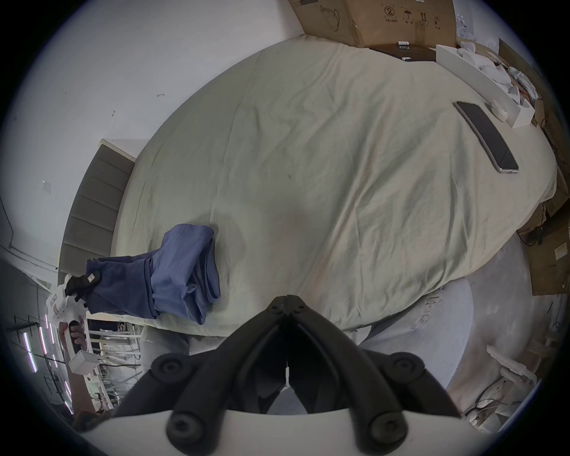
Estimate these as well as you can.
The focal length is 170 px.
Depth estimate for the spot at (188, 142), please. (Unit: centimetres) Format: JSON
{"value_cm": 41.5}
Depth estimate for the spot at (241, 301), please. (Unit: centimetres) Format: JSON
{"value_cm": 19.9}
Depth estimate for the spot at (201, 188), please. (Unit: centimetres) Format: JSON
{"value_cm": 30.1}
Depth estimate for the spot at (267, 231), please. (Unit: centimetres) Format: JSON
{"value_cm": 21.3}
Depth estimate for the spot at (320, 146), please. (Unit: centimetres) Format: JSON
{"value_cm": 21.8}
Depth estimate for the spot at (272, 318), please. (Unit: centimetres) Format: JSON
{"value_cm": 8.0}
